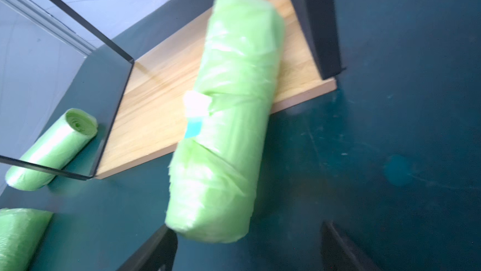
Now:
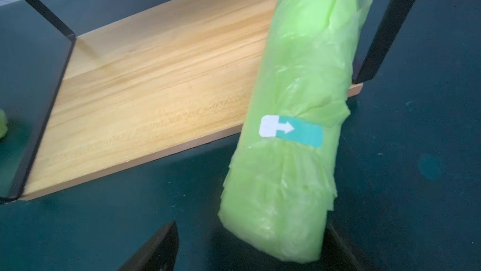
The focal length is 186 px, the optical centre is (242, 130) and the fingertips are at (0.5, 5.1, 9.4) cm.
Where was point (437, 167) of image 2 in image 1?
[407, 171]
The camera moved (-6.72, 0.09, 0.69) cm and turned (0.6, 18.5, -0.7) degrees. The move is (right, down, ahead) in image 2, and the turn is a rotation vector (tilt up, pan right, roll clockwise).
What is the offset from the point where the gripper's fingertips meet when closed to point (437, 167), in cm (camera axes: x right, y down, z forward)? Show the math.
Same point in image 1: (407, 171)
Lens distortion: small
With the camera's turn undone = (407, 171) rotated by (-0.6, -18.5, 0.7) degrees = (321, 167)
Parallax in x = 321 - 437 = -116 px
Pixels from centre = 321 - 242 = 79 px
Depth = (focal length * move right - pixels from centre * move ahead) / parallax = (186 * (-6.72) - 79 * 0.69) / (-116) = (-1249.92 - 54.51) / (-116) = -1304.43 / (-116) = 11.2 cm
Right of the camera = (x - centre x) * depth / focal length = (437 - 242) * 11.2 / 186 = 11.7 cm
Down from the camera = (y - centre y) * depth / focal length = (167 - 130) * 11.2 / 186 = 2.2 cm
Offset = (right, down, depth) - fingertips = (11.7, 2.2, 11.2) - (0.5, 5.1, 9.4) = (11.2, -2.9, 1.8) cm
Would closing now pinch that exact spot? no
